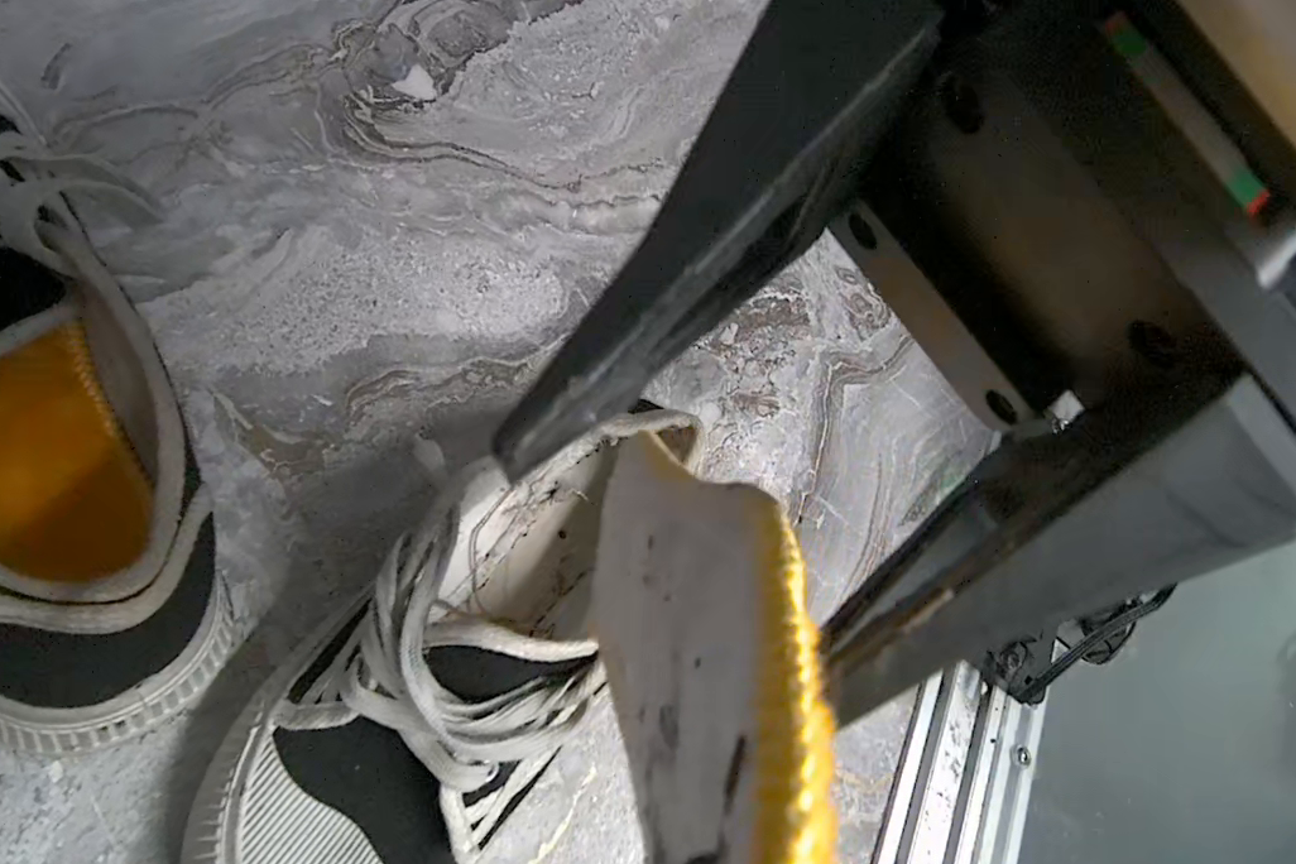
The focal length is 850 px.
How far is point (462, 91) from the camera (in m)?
0.44
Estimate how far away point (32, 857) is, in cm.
26.7
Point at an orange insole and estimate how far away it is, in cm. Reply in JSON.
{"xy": [25, 473], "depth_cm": 26.9}
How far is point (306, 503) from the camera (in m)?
0.34
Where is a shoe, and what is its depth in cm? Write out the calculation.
Location: (388, 750)
Opposite edges: (344, 607), (547, 766)
Size in the image = sqrt((547 - 344)^2 + (766 - 607)^2) = 258 px
True size ≈ 9.0 cm
Depth = focal length * true size / size in the image = 850 * 9.0 / 258 = 29.7 cm
